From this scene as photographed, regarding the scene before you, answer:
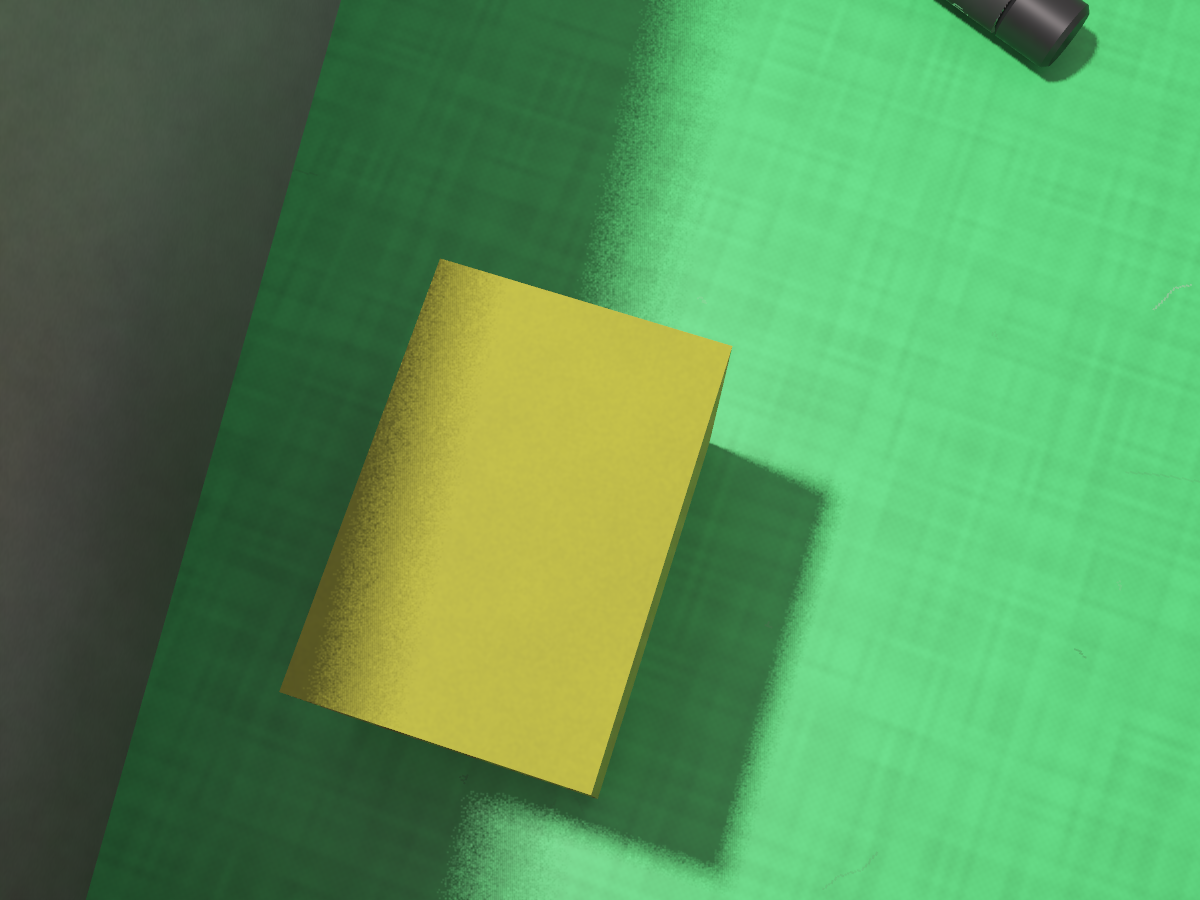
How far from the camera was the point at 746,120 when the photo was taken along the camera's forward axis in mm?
261

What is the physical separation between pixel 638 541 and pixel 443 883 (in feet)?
0.249

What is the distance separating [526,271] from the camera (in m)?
0.255

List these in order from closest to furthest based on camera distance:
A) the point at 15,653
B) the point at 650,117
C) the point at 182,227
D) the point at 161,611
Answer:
the point at 15,653 < the point at 182,227 < the point at 161,611 < the point at 650,117

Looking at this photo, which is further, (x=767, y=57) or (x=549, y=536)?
(x=767, y=57)

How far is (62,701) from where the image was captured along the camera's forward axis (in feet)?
0.672

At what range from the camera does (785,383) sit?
0.249 meters

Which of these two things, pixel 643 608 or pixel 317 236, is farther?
pixel 317 236

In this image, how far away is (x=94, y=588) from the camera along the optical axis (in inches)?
8.20

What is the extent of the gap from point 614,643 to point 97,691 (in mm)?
84

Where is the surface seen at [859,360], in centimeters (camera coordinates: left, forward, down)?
(-4.5, 25.0, -1.6)

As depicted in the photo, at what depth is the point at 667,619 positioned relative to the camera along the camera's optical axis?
239mm

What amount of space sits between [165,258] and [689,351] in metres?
0.078

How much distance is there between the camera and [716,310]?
0.252m

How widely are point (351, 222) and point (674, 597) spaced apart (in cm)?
8.8

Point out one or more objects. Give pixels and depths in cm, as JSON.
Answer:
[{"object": "block", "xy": [513, 527], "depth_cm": 19.0}]

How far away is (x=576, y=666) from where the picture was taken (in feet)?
0.608

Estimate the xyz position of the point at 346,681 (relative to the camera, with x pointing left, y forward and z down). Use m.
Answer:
(0.033, 0.185, 0.030)
